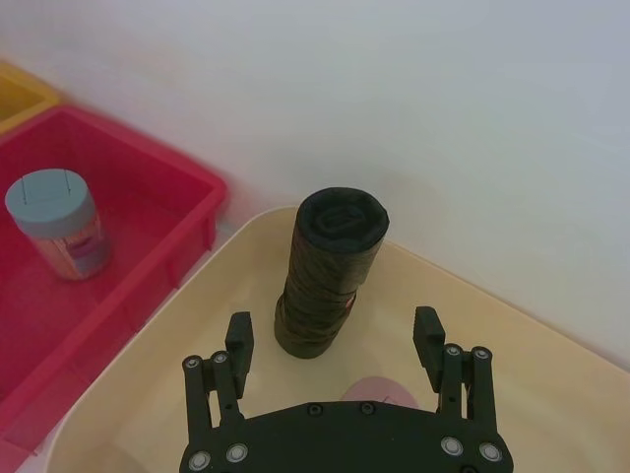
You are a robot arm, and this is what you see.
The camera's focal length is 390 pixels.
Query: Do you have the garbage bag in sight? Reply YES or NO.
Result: YES.
